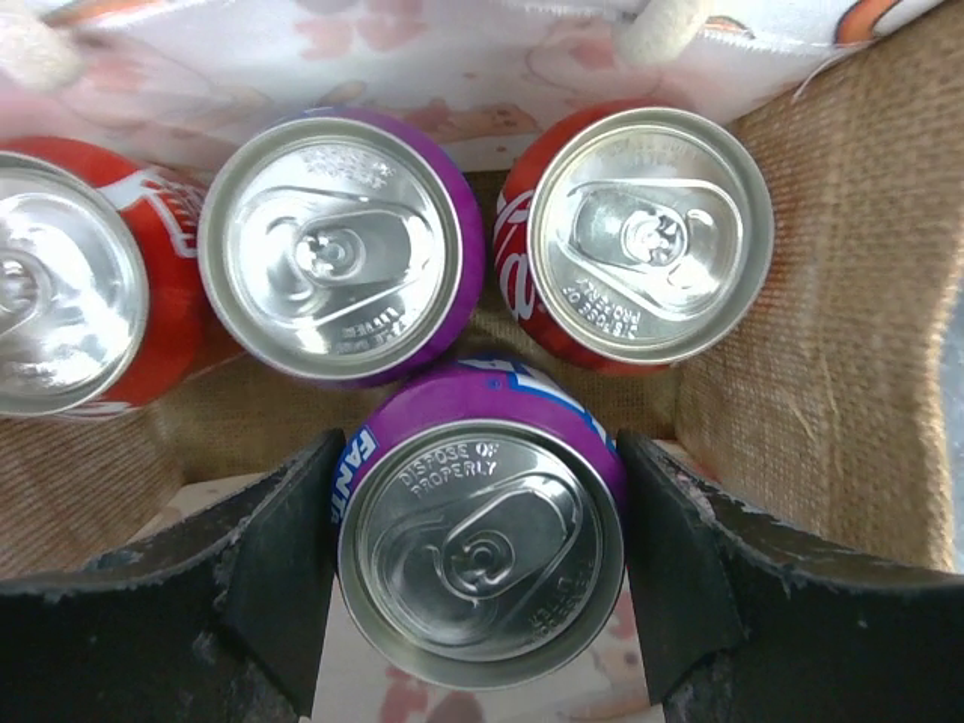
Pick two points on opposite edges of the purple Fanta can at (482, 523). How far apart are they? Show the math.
True span ≈ 5.1 cm
Edge pixels: (336, 523), (619, 523)
Span in pixels = 619 - 336 = 283 px
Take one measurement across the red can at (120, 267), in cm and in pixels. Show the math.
True span ≈ 5.8 cm
Edge pixels: (120, 157), (120, 413)
Span in pixels = 413 - 157 = 256 px
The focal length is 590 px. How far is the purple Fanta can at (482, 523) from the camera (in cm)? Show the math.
Distance from the camera = focal length * true span / span in pixels = 590 * 5.1 / 283 = 10.6 cm
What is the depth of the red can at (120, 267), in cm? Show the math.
Distance from the camera = focal length * true span / span in pixels = 590 * 5.8 / 256 = 13.4 cm
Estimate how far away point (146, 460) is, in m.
0.215
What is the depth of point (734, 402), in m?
0.158
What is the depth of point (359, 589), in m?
0.107
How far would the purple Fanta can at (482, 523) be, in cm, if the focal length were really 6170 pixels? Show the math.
Distance from the camera = focal length * true span / span in pixels = 6170 * 5.1 / 283 = 111.2 cm
